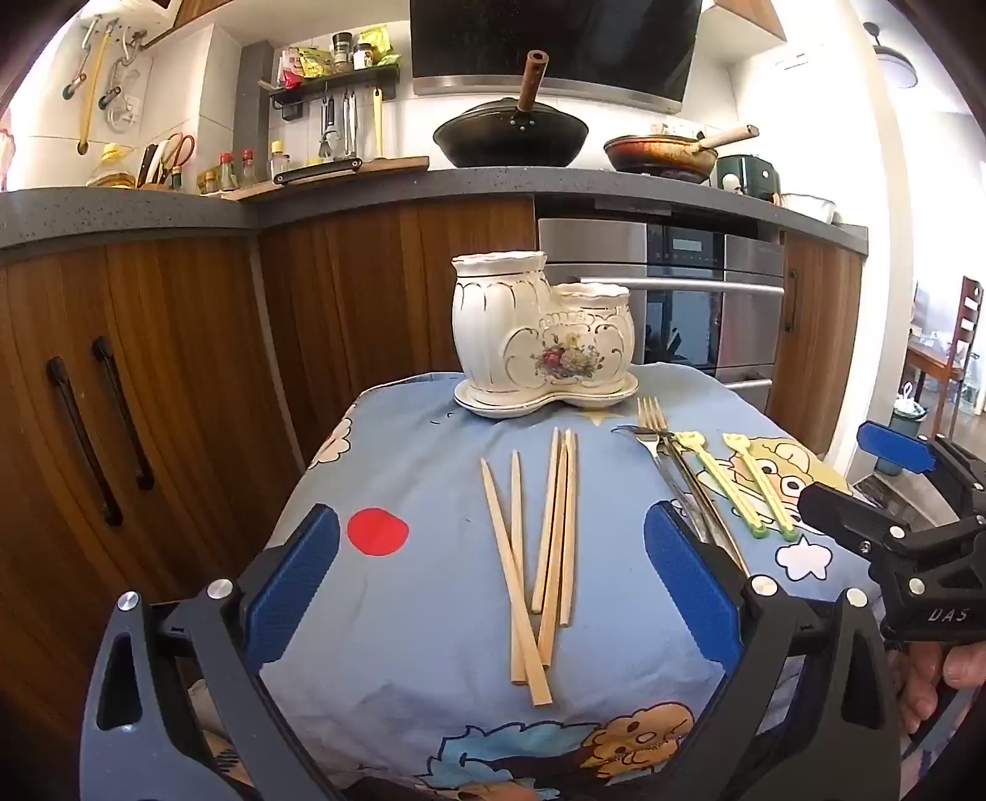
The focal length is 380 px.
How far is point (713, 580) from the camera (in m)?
0.072
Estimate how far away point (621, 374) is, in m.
0.347
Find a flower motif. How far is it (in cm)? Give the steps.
Location: (570, 360)
Edge pixels: (532, 357), (601, 355)
Size in the image = sqrt((601 - 532)^2 + (357 - 355)^2) = 69 px
True size: about 6.2 cm
Distance = focal length * true size / size in the image = 380 * 6.2 / 69 = 34.1 cm
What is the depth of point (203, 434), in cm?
37.3
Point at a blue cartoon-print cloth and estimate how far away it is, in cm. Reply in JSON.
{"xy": [431, 646], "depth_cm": 14.4}
